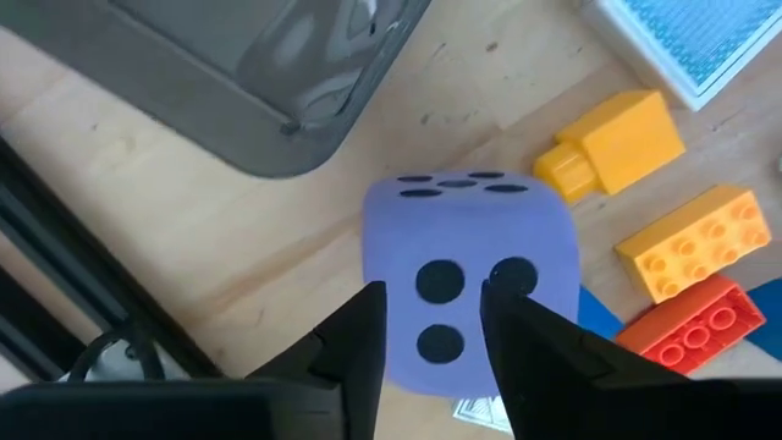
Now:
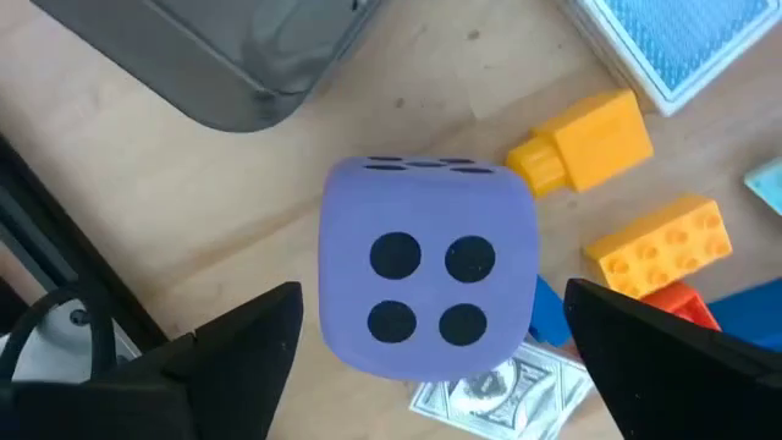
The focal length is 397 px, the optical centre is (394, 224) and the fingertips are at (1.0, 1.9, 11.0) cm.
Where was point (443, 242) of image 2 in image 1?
[486, 265]
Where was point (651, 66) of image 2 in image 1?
[677, 63]
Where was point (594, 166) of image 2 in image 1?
[625, 168]
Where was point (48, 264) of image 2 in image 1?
[100, 305]
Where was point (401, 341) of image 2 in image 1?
[450, 361]
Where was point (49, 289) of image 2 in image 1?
[105, 329]
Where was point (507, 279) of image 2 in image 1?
[551, 295]
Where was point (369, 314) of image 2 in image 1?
[418, 338]
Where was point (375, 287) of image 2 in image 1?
[423, 313]
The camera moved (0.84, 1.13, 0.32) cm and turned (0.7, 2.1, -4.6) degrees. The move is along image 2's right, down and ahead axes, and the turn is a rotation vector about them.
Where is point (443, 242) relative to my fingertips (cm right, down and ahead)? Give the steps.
In image 1: (486, 265)
Lens distortion: small
Corrected for the turn = (486, 265) rotated by (-0.7, -2.1, 4.6) degrees = (467, 276)
Shift in y = 276 - 242 = 34 px
Pixels from centre = 276 - 224 = 52 px
Depth = (focal length * move down - pixels from centre * move ahead) / shift = (397 * 1.13 - 52 * 0.32) / 34 = (448.61 - 16.64) / 34 = 431.97 / 34 = 12.7 cm
Right of the camera = (x - centre x) * depth / focal length = (443 - 394) * 12.7 / 397 = 1.6 cm
Down from the camera = (y - centre y) * depth / focal length = (242 - 224) * 12.7 / 397 = 0.6 cm
Offset = (right, down, depth) - fingertips = (1.6, 0.6, 12.7) - (1.0, 1.9, 11.0) = (0.6, -1.3, 1.7) cm
Would closing now pinch that exact spot? no
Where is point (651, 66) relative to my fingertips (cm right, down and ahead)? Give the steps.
In image 1: (677, 63)
Lens distortion: small
Corrected for the turn = (677, 63) rotated by (-0.7, -2.1, 4.6) degrees = (666, 94)
Shift in y = 94 - 66 = 28 px
Pixels from centre = 94 - 224 = -130 px
Depth = (focal length * move down - pixels from centre * move ahead) / shift = (397 * 1.13 - (-130) * 0.32) / 28 = (448.61 - (-41.6)) / 28 = 490.21 / 28 = 17.5 cm
Right of the camera ≈ 11.5 cm
Down from the camera ≈ -7.0 cm
Offset = (right, down, depth) - fingertips = (11.5, -7.0, 17.5) - (1.0, 1.9, 11.0) = (10.5, -8.9, 6.5) cm
Would closing now pinch that exact spot? no
